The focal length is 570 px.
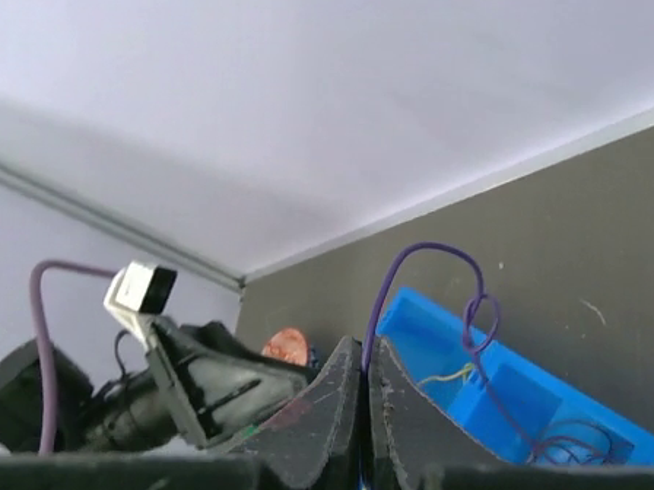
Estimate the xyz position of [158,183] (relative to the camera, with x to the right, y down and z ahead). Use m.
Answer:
(-0.261, -0.096, 0.925)

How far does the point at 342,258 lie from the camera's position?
909mm

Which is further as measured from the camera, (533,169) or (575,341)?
(533,169)

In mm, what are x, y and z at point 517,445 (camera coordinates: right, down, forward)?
(179, 189, 517)

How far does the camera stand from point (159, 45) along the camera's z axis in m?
0.679

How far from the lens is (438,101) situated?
2.191 feet

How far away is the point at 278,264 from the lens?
1057 mm

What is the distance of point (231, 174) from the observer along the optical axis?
870 millimetres

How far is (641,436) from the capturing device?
0.359 meters

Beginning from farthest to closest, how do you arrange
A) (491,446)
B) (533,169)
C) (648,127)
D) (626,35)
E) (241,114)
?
1. (241,114)
2. (533,169)
3. (648,127)
4. (626,35)
5. (491,446)

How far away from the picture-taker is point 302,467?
69mm

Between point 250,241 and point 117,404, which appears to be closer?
point 117,404

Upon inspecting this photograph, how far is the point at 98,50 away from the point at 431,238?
0.470m

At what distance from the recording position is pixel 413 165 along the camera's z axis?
0.774 metres

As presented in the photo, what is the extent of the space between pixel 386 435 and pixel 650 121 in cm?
63.5

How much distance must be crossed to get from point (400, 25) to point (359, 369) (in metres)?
0.542

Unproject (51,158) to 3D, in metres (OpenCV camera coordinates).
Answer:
(-0.418, -0.132, 0.918)

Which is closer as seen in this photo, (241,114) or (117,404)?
(117,404)

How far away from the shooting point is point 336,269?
2.988ft

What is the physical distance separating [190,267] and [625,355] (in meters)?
0.808

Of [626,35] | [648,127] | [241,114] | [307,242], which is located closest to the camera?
[626,35]

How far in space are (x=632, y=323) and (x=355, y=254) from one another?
1.489ft

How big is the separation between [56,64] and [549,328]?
0.660 metres
